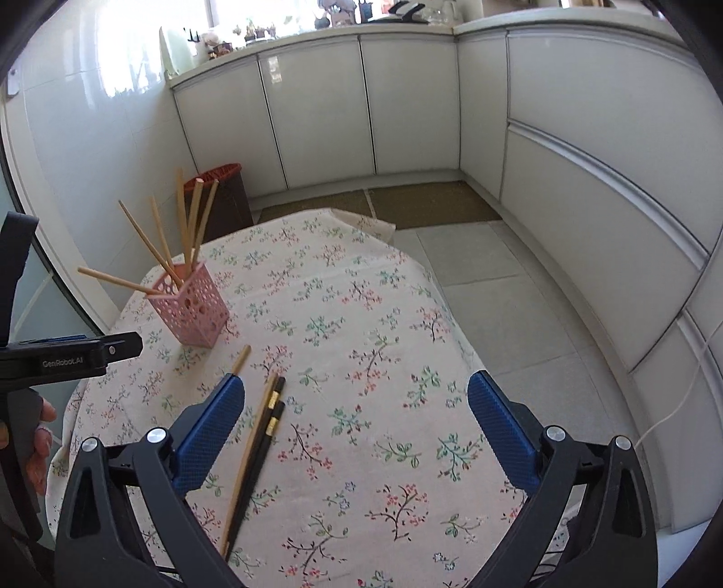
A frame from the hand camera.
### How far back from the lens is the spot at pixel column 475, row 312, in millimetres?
Its depth is about 666mm.

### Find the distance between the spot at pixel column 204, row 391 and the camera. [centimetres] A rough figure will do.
30cm, roughly.

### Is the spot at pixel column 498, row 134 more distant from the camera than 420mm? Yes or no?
Yes

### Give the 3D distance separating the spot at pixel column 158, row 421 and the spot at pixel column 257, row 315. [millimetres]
About 211mm apart.

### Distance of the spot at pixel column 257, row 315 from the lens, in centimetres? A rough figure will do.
Somewhere near 38cm.

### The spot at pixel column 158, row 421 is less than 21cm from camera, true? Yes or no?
No

